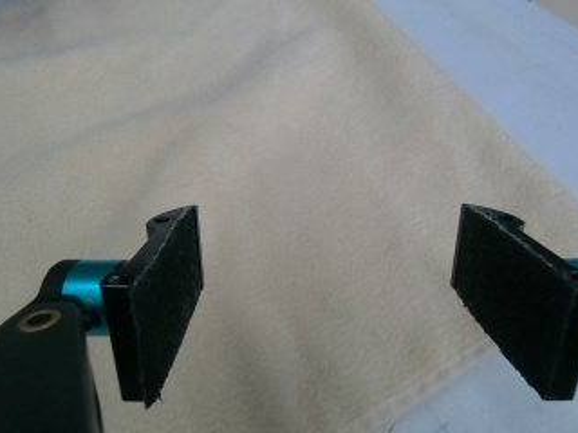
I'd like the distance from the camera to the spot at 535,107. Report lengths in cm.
23.9cm

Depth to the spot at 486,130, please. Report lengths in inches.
9.0in

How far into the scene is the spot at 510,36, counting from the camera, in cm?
27.6cm

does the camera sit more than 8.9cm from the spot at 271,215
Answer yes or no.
yes

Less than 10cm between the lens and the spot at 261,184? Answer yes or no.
no

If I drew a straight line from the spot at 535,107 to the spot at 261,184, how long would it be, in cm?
17.6cm

